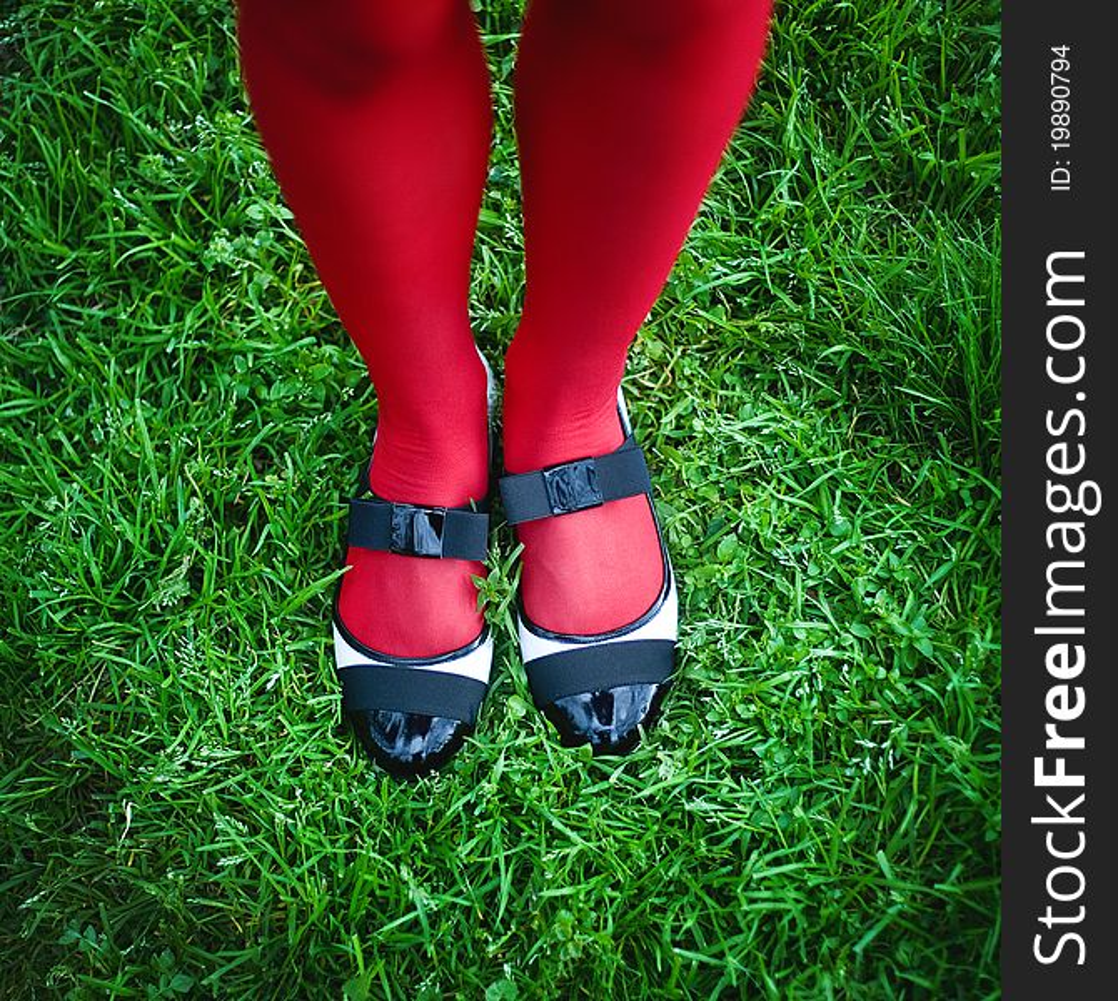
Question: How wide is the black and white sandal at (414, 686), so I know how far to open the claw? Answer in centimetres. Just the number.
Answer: 9

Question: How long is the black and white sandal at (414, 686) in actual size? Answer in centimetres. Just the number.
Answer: 23

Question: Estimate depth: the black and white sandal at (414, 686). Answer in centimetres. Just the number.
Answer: 80

